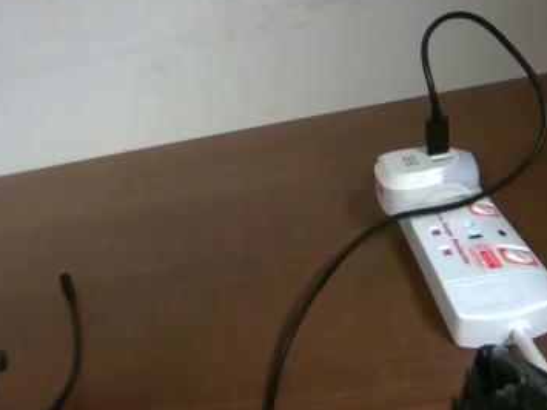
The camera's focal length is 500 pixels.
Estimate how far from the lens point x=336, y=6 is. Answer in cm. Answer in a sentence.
It's 55.5 cm away.
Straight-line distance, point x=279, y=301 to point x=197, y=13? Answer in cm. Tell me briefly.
About 35.1 cm.
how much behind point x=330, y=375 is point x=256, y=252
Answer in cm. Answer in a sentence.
Point x=256, y=252 sits 10.8 cm further back.
